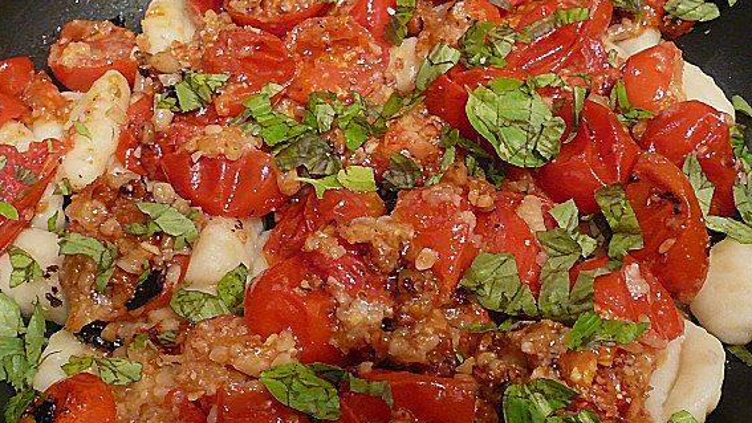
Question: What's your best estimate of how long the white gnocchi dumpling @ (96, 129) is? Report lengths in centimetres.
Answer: 3.2 cm

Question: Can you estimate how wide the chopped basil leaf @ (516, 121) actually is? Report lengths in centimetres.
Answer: 1.6 cm

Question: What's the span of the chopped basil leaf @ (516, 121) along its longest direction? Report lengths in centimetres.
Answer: 2.5 cm

